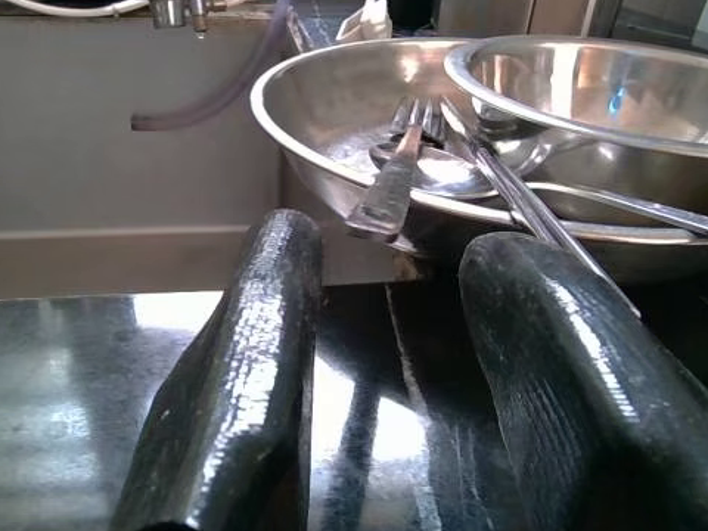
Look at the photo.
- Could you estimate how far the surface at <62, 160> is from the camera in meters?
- Roughly 0.534 meters.
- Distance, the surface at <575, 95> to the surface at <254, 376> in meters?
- roughly 0.221 meters
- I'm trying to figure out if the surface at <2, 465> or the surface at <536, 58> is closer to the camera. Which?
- The surface at <2, 465> is in front.
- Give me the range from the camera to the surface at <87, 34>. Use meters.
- Somewhere near 0.476 meters.
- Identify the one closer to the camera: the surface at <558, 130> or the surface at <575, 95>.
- Closer: the surface at <558, 130>
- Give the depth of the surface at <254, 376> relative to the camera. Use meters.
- That's 0.061 meters.
